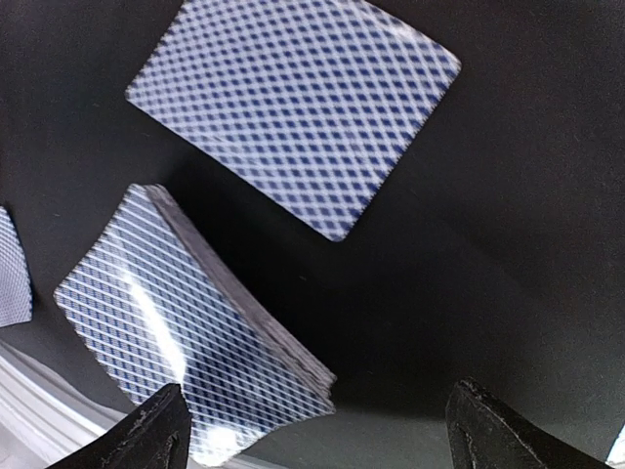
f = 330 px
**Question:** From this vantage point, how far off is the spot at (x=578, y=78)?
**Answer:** 7 cm

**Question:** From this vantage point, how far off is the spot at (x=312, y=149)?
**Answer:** 9 cm

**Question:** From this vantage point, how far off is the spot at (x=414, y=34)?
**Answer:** 8 cm

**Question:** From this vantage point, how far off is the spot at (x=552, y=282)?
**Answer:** 8 cm

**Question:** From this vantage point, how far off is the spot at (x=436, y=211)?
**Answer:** 9 cm

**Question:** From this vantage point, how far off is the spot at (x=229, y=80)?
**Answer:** 9 cm

